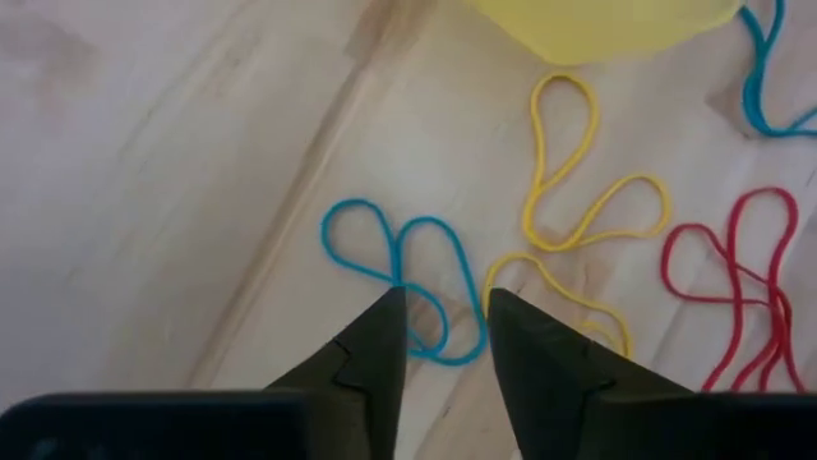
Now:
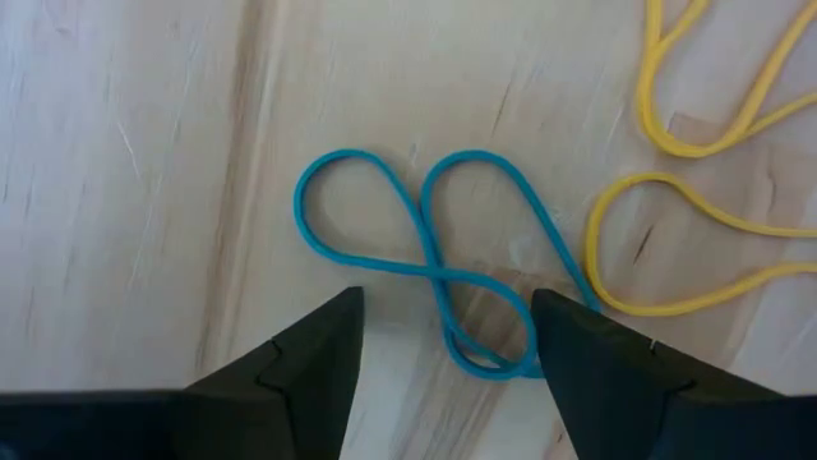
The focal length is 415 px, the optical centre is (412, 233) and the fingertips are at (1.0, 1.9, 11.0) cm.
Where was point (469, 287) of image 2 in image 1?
[415, 295]
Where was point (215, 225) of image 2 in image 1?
[266, 228]
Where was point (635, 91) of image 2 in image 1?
[523, 208]
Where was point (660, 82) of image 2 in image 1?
[537, 207]
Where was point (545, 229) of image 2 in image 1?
[464, 273]
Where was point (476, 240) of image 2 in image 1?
[424, 269]
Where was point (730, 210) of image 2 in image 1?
[563, 285]
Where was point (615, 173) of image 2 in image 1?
[507, 251]
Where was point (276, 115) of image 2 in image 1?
[326, 173]
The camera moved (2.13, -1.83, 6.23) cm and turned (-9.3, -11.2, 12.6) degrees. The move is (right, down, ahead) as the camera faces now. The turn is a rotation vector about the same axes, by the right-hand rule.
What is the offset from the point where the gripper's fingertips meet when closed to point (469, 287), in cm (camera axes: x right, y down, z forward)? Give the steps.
Match in image 1: (415, 295)
Lens distortion: small
With the camera's turn undone = (415, 295) rotated by (9.3, 11.2, -12.6) degrees = (503, 217)
Shift in y = 217 − 287 = -70 px
Pixels from centre = 217 − 233 = -16 px
Depth = (focal length × move down − pixels from centre × move ahead) ÷ shift = (415 × (-1.83) − (-16) × 6.23) ÷ (-70) = (-759.45 − (-99.68)) ÷ (-70) = -659.77 ÷ (-70) = 9.4 cm
Right of the camera = (x − centre x) × depth ÷ focal length = (469 − 412) × 9.4 ÷ 415 = 1.3 cm
Down from the camera = (y − centre y) × depth ÷ focal length = (287 − 233) × 9.4 ÷ 415 = 1.2 cm
From the fingertips = (right, down, depth) − fingertips = (1.3, 1.2, 9.4) − (1.0, 1.9, 11.0) = (0.3, -0.7, -1.6) cm
Between the fingers? maybe
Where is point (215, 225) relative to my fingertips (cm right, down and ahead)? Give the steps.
Match in image 1: (266, 228)
Lens distortion: small
With the camera's turn undone = (266, 228) rotated by (9.3, 11.2, -12.6) degrees = (346, 184)
Shift in x = 346 − 215 = 131 px
Pixels from centre = 346 − 412 = -66 px
Depth = (focal length × move right − pixels from centre × move ahead) ÷ shift = (415 × 2.13 − (-66) × 6.23) ÷ 131 = (883.95 − (-411.18)) ÷ 131 = 1295.13 ÷ 131 = 9.9 cm
Right of the camera = (x − centre x) × depth ÷ focal length = (215 − 412) × 9.9 ÷ 415 = -4.7 cm
Down from the camera = (y − centre y) × depth ÷ focal length = (225 − 233) × 9.9 ÷ 415 = -0.2 cm
From the fingertips = (right, down, depth) − fingertips = (-4.7, -0.2, 9.9) − (1.0, 1.9, 11.0) = (-5.7, -2.1, -1.1) cm
Between the fingers? no
